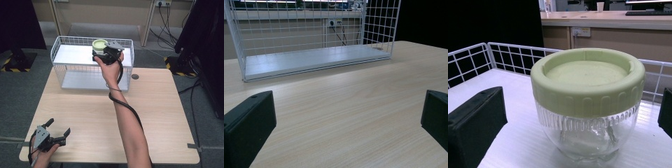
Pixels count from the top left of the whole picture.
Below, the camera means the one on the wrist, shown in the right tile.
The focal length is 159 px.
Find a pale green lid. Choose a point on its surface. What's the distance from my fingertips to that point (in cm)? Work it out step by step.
Where the fingertips would meet: pixel (578, 89), depth ≈ 11.2 cm
Pale green lid: pixel (587, 88), depth ≈ 8.5 cm
Ahead = object depth - fingertip depth = 8.5 - 11.2 = -2.7 cm
Right of the fingertips ≈ 0.3 cm
Down from the fingertips ≈ -0.2 cm
Straight-line distance = √(ahead² + right² + down²) = √((-2.7)² + 0.3² + (-0.2)²) = 2.7 cm
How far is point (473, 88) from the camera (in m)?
0.250
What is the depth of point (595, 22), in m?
1.330
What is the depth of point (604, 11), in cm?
170.9
